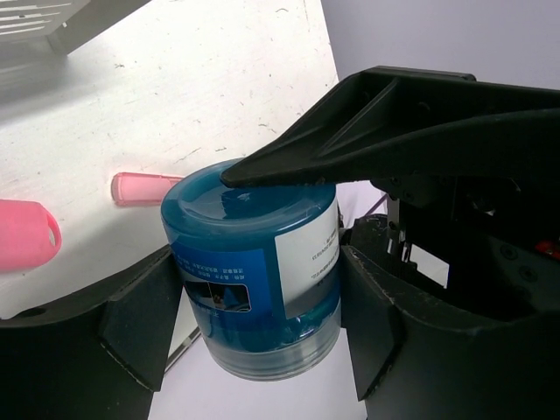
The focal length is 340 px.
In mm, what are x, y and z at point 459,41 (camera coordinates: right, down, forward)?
(284, -261, 517)

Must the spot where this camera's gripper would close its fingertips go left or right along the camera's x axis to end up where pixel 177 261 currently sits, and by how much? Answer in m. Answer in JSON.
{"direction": "left", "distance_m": 0.028}

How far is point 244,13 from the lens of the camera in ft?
1.295

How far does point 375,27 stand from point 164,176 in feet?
1.499

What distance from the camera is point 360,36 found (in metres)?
0.578

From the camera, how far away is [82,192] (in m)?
0.259

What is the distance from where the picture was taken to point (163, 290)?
9.2 cm

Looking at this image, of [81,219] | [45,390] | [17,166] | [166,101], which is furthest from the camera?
[166,101]

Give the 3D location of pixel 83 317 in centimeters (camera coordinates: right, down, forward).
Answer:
(-4.0, 2.2, 7.2)

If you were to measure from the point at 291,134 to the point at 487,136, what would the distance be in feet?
0.232

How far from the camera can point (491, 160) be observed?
0.100 metres

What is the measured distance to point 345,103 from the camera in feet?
0.496

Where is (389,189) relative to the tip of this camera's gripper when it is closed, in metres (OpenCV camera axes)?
(0.064, -0.029, 0.022)

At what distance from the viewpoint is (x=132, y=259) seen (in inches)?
11.47

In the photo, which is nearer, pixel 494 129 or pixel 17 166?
pixel 494 129

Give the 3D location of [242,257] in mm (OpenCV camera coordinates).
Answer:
(-9, 13, 104)

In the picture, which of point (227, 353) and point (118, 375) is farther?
point (227, 353)

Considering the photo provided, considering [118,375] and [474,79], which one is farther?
[474,79]

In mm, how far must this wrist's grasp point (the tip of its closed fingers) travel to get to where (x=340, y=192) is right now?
462

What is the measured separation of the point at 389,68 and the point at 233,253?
104 millimetres

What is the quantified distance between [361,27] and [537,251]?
0.554 metres

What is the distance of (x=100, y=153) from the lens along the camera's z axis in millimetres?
268

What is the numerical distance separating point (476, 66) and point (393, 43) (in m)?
0.132

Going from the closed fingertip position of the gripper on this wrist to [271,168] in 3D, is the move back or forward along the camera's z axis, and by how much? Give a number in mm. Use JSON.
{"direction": "back", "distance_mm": 24}

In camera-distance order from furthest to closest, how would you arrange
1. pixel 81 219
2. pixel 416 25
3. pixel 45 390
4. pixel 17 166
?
pixel 416 25 > pixel 81 219 > pixel 17 166 > pixel 45 390

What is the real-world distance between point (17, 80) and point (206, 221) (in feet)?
0.682

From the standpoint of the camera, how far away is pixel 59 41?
0.795 feet
